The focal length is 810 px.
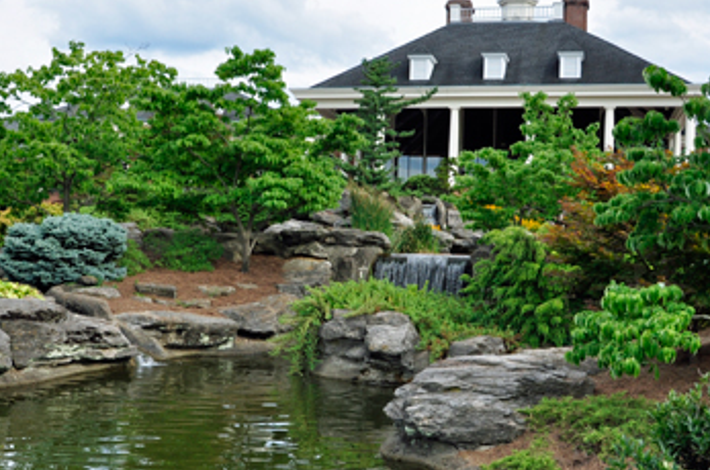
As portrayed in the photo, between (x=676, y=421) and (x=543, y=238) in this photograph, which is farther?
(x=543, y=238)

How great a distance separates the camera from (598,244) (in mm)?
9991

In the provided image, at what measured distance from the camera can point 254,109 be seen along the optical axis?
20.1 metres

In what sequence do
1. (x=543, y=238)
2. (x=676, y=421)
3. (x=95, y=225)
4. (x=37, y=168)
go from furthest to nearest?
(x=37, y=168) → (x=95, y=225) → (x=543, y=238) → (x=676, y=421)

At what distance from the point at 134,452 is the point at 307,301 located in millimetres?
6015

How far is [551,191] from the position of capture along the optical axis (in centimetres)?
1640

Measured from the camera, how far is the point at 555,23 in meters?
40.9

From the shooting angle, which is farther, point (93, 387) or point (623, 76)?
point (623, 76)

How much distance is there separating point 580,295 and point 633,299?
5.50 meters

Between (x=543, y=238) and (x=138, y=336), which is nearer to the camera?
(x=543, y=238)

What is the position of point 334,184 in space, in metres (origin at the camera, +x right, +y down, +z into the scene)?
(-0.52, -1.23, 20.10)

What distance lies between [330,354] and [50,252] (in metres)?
7.06

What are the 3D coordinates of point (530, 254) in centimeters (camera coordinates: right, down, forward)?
(248, 28, 1182)

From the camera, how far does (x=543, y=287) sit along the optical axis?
11947mm

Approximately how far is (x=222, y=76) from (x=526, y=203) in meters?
7.66

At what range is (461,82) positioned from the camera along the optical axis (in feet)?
125

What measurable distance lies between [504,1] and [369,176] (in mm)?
21692

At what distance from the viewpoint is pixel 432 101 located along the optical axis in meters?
37.8

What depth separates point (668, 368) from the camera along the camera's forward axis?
9415mm

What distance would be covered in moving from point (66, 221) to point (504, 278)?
9866 millimetres

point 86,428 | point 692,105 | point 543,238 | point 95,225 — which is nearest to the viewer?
point 692,105

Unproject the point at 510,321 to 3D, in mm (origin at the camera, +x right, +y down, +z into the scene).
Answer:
(2304, 1301, 12376)

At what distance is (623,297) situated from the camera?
631cm
